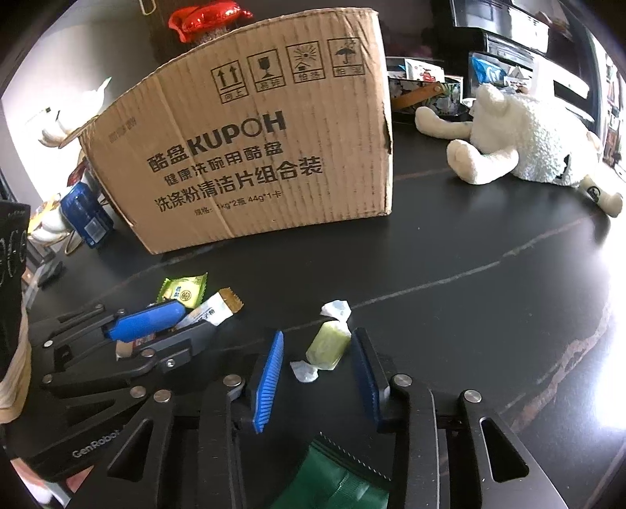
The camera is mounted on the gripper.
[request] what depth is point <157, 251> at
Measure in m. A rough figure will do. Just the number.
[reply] 0.20
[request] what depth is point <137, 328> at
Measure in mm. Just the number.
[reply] 122
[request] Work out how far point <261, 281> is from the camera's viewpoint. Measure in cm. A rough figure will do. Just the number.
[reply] 17
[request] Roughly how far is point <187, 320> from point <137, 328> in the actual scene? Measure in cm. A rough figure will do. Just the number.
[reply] 4
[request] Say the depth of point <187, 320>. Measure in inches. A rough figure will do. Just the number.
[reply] 6
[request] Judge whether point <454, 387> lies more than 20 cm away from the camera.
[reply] No.
